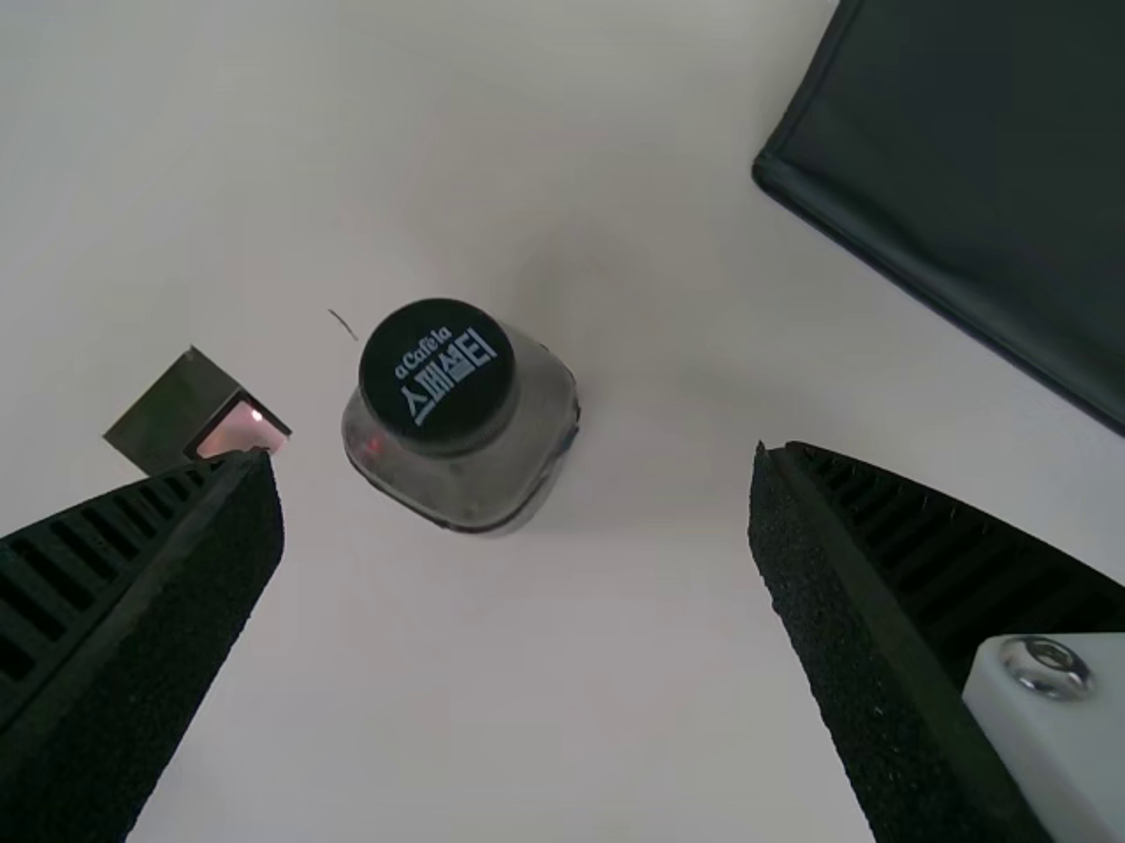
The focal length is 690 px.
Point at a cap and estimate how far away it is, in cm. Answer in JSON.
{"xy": [440, 359], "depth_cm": 16.9}
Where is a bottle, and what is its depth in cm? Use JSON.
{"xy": [463, 411], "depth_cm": 16.7}
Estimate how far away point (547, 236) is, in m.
0.355
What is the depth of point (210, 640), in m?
0.091
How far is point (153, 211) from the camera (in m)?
0.352
